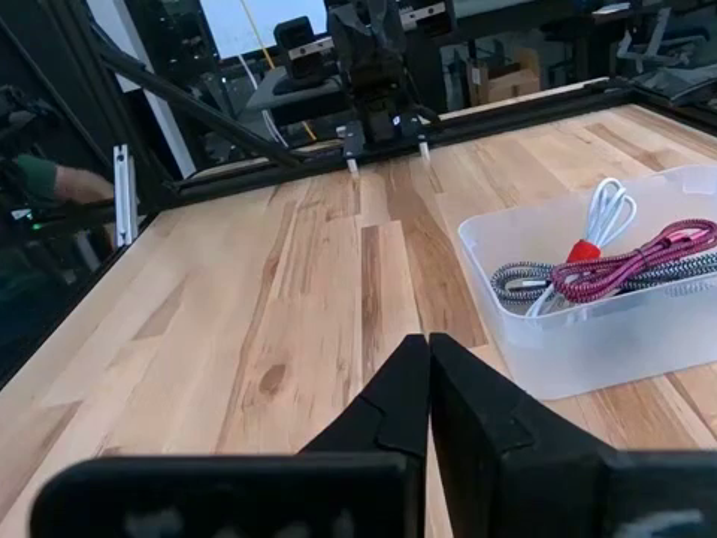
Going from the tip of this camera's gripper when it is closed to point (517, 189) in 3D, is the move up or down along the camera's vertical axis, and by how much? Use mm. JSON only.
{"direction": "up", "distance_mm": 106}

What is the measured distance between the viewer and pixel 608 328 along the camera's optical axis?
0.778 feet

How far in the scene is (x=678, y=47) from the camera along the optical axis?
9.665 feet

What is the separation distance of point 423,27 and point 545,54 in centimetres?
321.1

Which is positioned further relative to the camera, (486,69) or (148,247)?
(486,69)

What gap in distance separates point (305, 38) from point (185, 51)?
3422 mm

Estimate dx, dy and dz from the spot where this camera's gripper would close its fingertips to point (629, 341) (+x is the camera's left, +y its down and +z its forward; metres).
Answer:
(-0.126, 0.020, 0.136)

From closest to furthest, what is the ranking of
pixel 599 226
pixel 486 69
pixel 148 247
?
pixel 599 226, pixel 148 247, pixel 486 69

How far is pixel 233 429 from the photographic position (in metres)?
0.317

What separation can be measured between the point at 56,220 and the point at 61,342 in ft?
1.314

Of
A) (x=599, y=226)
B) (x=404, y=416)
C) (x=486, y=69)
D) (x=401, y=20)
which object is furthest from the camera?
(x=486, y=69)

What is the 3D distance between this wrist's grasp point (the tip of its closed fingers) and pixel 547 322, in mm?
143

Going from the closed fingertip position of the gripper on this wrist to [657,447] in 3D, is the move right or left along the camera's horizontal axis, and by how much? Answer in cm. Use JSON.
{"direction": "right", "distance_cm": 13.2}

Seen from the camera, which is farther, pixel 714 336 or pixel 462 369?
pixel 714 336

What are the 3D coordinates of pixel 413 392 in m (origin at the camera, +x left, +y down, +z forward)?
(-0.009, 0.019, 0.074)

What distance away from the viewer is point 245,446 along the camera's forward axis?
0.303 metres

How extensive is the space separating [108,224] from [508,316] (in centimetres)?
69.8

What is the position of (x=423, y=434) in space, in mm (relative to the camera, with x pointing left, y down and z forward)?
(-9, 22, 63)

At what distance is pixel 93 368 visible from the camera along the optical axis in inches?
16.65

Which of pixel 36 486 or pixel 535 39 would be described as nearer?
pixel 36 486

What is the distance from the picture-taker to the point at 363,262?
465 mm

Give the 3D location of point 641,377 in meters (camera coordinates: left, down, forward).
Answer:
(-0.162, 0.062, 0.266)

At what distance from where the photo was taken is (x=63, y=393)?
40.1 cm

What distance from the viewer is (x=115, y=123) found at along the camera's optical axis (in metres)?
0.689

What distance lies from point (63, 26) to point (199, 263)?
14.50 inches

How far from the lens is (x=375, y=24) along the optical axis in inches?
19.20

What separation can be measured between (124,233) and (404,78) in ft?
1.454
